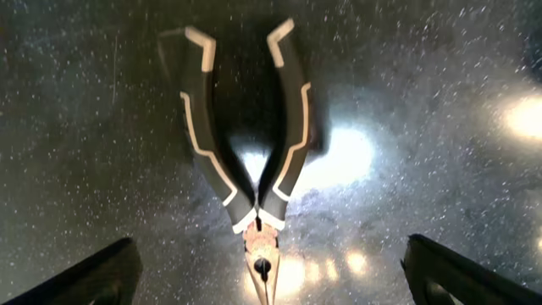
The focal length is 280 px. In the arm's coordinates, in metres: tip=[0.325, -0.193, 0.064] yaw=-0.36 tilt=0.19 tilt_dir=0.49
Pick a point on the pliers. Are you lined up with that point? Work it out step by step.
Pliers: at (257, 213)
Spot straight below the gripper: (261, 201)
Gap right in the picture ≈ -0.003 m
Gap up in the picture ≈ -0.007 m
Picture right, in the arm's axes = (cos(yaw), sin(yaw)) = (cos(-0.36), sin(-0.36)) = (0.936, -0.352)
Picture up, in the arm's axes = (-sin(yaw), cos(yaw)) = (0.352, 0.936)
Move = gap right × picture right + gap up × picture up = -0.003 × (0.936, -0.352) + (-0.007) × (0.352, 0.936) = (-0.005, -0.005) m
Goal = tip + move = (0.325, -0.193) + (-0.005, -0.005) = (0.320, -0.198) m
Length of the move = √((-0.005)² + (-0.005)²) = 0.007 m
Lined up (within 0.02 m)? 0.007 < 0.02, so yes
